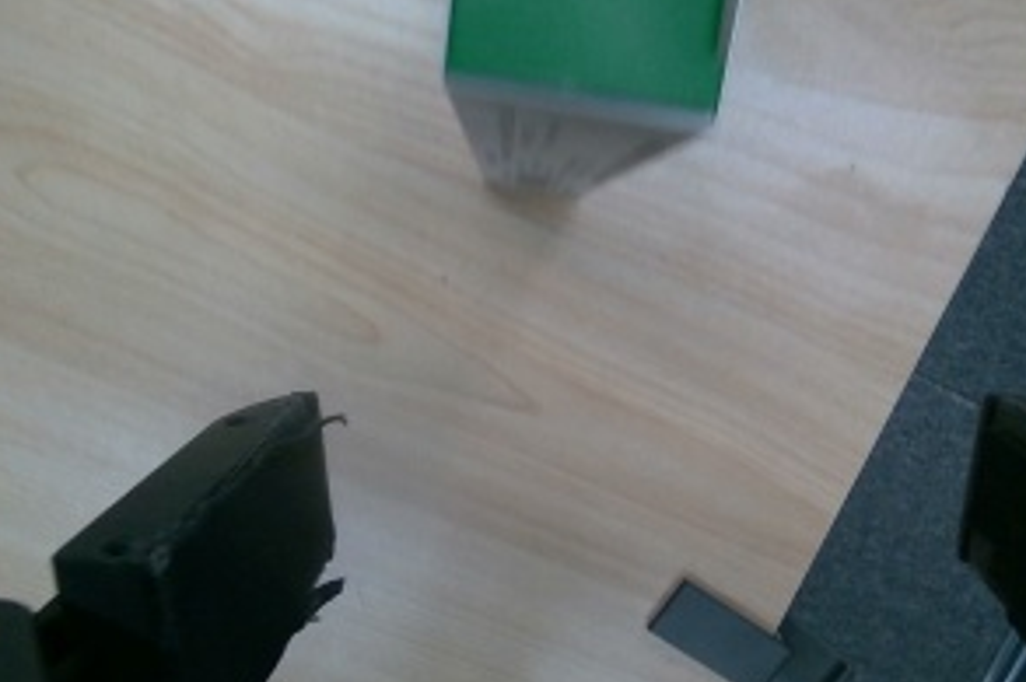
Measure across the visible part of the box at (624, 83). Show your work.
Actual size ≈ 2.8 cm
Opposite edges: (446, 83), (723, 83)
Size in the image = 723 - 446 = 277 px
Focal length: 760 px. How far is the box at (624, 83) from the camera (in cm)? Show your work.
Depth = focal length * actual size / size in the image = 760 * 2.8 / 277 = 7.7 cm
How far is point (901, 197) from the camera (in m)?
0.22
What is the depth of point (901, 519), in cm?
95.2
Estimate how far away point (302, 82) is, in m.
0.20
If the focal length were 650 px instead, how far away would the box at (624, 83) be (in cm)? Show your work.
Depth = focal length * actual size / size in the image = 650 * 2.8 / 277 = 6.6 cm
